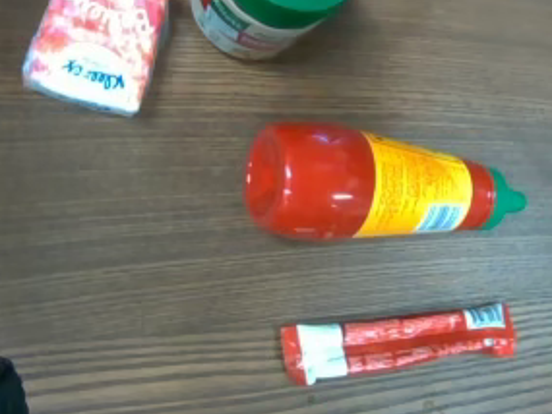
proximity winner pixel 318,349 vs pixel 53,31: Pixel 53,31
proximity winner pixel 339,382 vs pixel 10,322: Pixel 10,322
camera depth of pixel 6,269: 311 mm
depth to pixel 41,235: 317 mm
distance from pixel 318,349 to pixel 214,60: 170 mm
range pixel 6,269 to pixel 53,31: 115 mm
